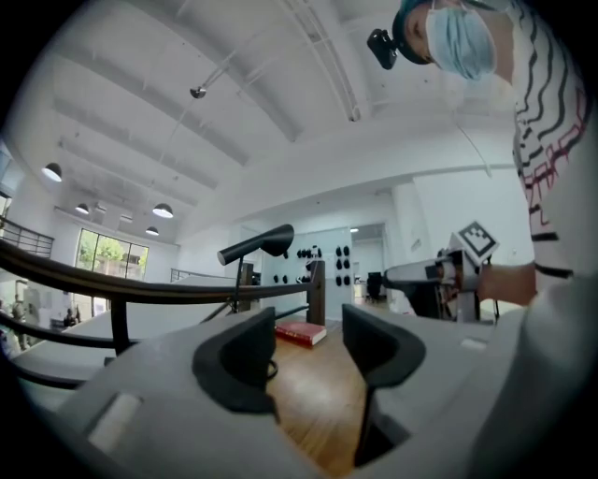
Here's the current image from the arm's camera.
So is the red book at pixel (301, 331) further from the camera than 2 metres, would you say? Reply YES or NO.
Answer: NO
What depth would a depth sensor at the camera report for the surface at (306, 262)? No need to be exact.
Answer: Depth: 4.2 metres.
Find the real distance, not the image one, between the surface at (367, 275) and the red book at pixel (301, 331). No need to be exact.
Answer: Roughly 6.9 metres in a straight line.
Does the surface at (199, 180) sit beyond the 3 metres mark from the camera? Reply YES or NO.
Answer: YES
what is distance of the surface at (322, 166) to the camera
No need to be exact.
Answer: 2.1 metres or so.
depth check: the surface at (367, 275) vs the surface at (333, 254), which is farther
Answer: The surface at (367, 275) sits farther back.
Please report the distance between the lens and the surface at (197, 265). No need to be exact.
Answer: 4.0 metres or so.
